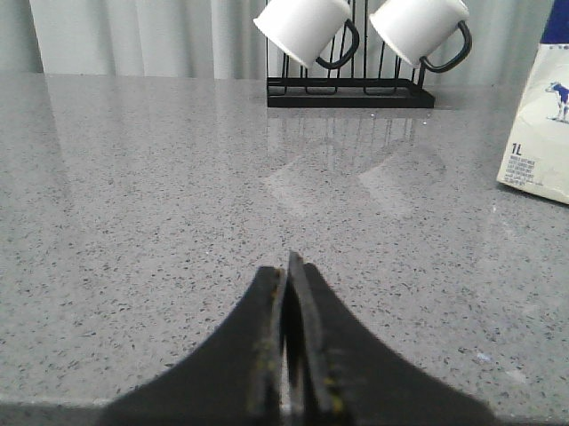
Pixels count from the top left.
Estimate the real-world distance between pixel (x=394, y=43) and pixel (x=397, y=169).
~21.0 centimetres
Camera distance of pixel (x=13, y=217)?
~30.3 centimetres
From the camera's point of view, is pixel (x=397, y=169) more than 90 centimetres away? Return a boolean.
False
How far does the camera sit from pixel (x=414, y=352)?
~19.8 centimetres
